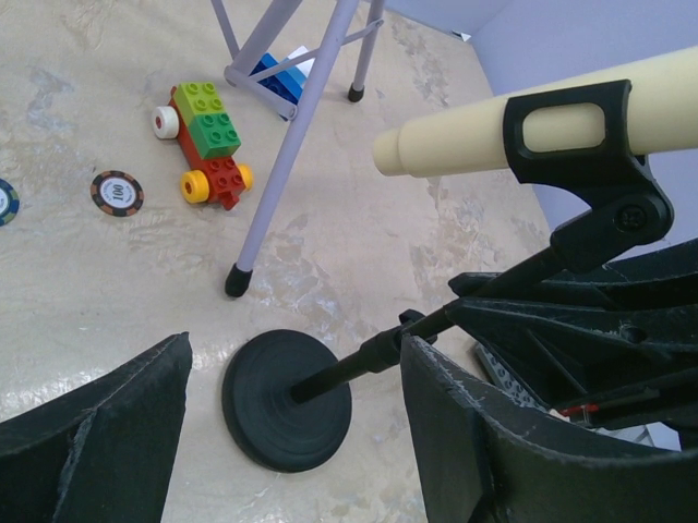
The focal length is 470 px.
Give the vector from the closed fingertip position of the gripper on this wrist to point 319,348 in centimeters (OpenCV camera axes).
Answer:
(-1.0, 5.1, 26.8)

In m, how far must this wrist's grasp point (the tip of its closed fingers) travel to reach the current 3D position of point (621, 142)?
0.136

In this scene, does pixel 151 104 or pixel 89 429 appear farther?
pixel 151 104

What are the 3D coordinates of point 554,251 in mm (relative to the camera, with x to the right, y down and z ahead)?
(89, -5, 209)

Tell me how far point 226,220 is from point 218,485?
0.714ft

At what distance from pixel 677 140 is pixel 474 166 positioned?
0.073m

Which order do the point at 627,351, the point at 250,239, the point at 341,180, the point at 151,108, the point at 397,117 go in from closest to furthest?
1. the point at 627,351
2. the point at 250,239
3. the point at 151,108
4. the point at 341,180
5. the point at 397,117

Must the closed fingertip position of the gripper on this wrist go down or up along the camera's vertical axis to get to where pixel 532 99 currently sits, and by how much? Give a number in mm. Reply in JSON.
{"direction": "up", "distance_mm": 89}

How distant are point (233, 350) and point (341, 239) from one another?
0.180 metres

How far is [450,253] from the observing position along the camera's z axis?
62.1 cm

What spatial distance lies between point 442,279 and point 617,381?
14.27 inches

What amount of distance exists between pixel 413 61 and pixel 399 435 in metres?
0.568

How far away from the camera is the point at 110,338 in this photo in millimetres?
320

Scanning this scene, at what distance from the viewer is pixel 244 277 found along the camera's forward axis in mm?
380

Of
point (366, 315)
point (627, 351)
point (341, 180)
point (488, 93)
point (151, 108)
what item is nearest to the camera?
point (627, 351)

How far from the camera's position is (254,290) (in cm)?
41.1

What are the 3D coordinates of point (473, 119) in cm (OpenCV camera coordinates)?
(5.4, -6.2, 20.6)

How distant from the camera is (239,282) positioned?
1.250 feet

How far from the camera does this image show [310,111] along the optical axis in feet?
1.081

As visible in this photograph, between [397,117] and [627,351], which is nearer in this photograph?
[627,351]

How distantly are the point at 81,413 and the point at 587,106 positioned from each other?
0.187 metres

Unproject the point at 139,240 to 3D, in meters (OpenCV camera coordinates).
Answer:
(-0.165, -0.017, 0.359)

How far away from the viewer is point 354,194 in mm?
542

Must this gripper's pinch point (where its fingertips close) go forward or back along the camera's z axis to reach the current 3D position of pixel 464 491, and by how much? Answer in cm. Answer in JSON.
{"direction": "back", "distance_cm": 5.7}

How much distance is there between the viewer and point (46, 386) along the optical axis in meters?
0.285

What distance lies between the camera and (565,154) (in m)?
0.186

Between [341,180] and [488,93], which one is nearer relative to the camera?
[341,180]
